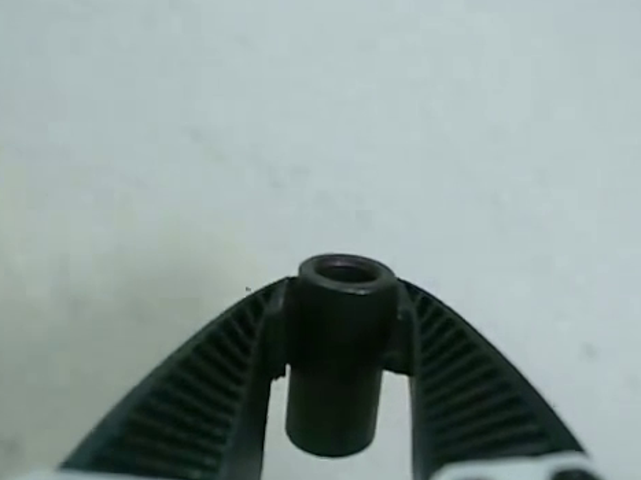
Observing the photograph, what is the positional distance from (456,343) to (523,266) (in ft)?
0.45

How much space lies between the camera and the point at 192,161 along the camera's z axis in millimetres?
220

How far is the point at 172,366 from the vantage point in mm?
105

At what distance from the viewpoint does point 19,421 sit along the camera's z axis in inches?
8.11

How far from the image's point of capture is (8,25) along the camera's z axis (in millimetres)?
218

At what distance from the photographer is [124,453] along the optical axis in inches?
3.45

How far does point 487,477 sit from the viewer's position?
7.9 centimetres

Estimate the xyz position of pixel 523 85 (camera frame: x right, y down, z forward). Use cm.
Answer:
(8.2, -6.2, 24.1)

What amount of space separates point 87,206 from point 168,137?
0.116ft

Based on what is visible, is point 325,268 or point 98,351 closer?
point 325,268

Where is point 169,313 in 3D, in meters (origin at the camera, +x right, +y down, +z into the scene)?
(-0.051, 0.025, 0.218)

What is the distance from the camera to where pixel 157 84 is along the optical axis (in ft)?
0.73

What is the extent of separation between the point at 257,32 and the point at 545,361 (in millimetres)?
165

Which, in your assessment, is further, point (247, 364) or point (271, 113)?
point (271, 113)

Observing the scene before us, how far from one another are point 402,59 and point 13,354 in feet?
0.55

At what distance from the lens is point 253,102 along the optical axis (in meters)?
0.22
